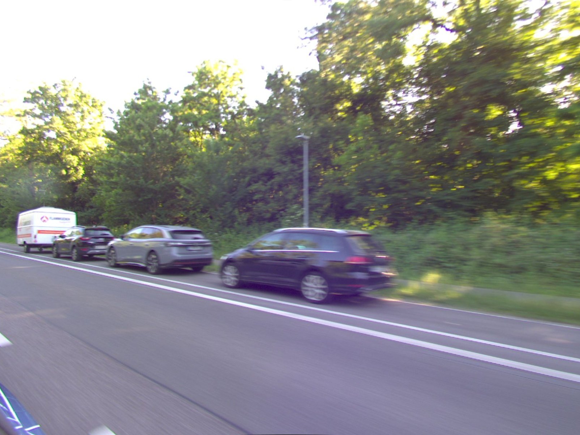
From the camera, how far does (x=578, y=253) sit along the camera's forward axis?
9798 millimetres

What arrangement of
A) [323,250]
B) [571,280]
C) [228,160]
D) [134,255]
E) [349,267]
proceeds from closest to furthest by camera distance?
[349,267] < [323,250] < [571,280] < [134,255] < [228,160]

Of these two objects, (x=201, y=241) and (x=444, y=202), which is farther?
(x=444, y=202)

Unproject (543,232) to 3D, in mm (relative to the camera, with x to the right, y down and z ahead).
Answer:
(8013, 461, 11438)

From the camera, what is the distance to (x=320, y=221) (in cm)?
1881

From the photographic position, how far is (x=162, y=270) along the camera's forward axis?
11.1 metres

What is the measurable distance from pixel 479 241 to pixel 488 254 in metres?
0.67

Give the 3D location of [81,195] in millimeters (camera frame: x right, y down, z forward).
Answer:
(-23455, -2436, 40712)

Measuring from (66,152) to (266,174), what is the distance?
34.6 m

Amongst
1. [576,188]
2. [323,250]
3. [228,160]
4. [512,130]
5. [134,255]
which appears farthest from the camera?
[228,160]

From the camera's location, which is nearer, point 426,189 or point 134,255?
point 134,255

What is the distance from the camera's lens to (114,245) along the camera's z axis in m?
13.1

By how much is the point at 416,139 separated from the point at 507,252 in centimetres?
1088

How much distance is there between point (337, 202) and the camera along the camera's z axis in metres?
22.3

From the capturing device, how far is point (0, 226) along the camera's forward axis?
189ft

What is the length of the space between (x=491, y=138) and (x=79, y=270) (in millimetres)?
17711

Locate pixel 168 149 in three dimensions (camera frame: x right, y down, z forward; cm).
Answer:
(-897, -485, 2664)

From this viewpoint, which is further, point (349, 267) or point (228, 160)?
point (228, 160)

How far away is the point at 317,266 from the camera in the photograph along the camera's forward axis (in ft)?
23.2

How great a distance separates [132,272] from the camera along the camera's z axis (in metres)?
12.0

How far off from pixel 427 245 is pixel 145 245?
9894 mm

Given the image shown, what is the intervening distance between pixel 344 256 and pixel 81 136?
48.2m

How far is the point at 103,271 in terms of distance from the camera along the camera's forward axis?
40.0 feet
